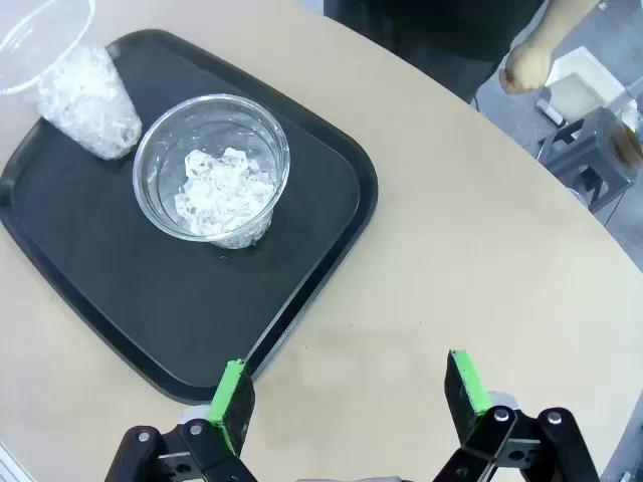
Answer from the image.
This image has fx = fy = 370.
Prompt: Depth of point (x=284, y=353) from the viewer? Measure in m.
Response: About 0.281 m.

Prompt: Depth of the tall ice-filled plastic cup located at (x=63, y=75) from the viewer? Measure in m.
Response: About 0.179 m.

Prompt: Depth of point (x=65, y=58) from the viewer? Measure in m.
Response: About 0.171 m.

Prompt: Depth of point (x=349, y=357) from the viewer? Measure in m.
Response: About 0.279 m.

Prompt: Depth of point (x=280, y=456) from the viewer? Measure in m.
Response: About 0.264 m.

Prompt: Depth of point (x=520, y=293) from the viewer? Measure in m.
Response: About 0.287 m.

